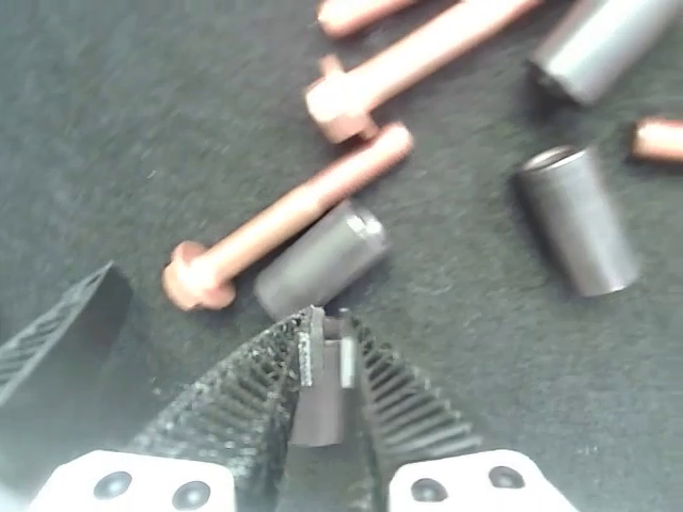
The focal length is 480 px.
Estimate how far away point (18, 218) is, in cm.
15.9
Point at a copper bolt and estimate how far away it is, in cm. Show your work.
Position in the image: (289, 213)
Edge pixels: (168, 295), (384, 171)
Size in pixels = sqrt((384 - 168)^2 + (295 - 171)^2) = 249 px
Physical size: about 7.3 cm
Depth = focal length * physical size / size in pixels = 480 * 7.3 / 249 = 14.1 cm
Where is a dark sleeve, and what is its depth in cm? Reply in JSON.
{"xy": [321, 405], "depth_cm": 13.3}
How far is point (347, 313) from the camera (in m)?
0.13
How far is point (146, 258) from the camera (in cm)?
15.6
